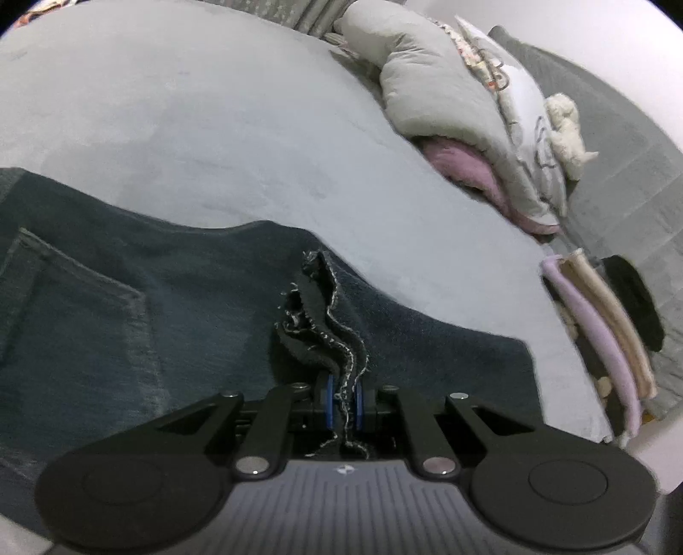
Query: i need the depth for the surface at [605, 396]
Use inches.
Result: 18.5 in.
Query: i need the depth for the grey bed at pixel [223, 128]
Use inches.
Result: 12.0 in.
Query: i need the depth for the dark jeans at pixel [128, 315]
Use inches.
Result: 5.4 in.
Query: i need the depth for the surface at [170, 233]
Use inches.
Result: 6.7 in.
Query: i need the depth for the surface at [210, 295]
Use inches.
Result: 6.6 in.
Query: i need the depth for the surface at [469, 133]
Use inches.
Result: 22.1 in.
